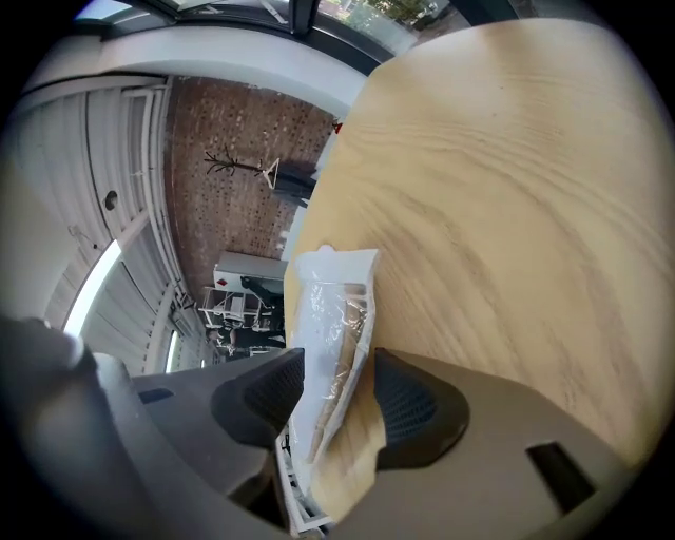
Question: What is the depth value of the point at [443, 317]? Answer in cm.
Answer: The depth is 7.5cm.

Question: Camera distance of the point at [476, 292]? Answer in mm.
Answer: Roughly 62mm.

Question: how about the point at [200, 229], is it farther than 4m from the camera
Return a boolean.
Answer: false

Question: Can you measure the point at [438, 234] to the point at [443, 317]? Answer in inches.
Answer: About 1.9in, straight-line.

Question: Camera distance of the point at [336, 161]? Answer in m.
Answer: It's roughly 0.246m from the lens.

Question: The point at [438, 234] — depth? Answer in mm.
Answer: That's 84mm.

